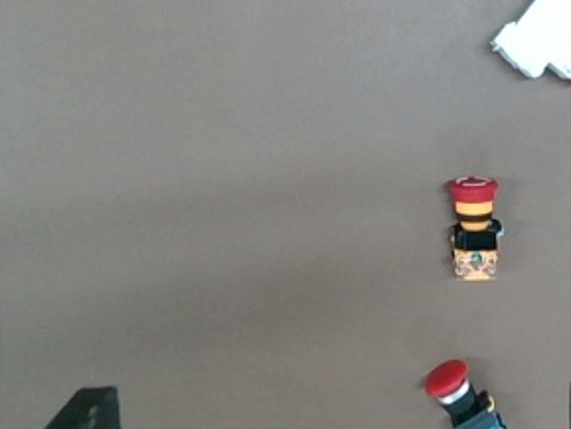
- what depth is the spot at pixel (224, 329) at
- 26.0in
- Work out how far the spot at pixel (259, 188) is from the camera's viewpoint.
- 24.9in
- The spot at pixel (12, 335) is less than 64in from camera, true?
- yes
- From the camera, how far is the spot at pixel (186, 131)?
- 24.9in
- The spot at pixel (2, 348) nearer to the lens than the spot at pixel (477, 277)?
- no
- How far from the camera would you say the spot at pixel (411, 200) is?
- 24.2in
